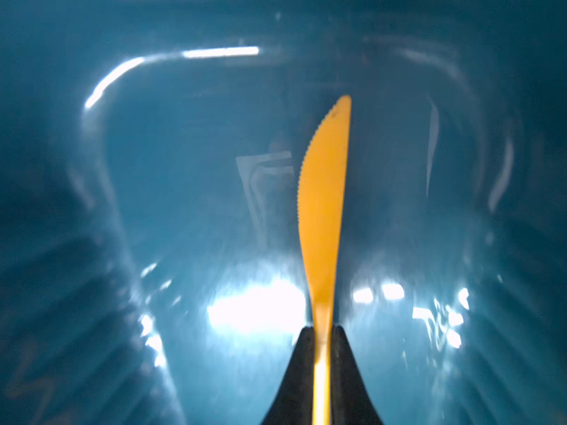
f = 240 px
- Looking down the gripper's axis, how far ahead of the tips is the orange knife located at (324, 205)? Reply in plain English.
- Approx. 0.2 in.
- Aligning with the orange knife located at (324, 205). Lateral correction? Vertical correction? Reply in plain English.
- 0.1 in right and 2.1 in up, roughly.
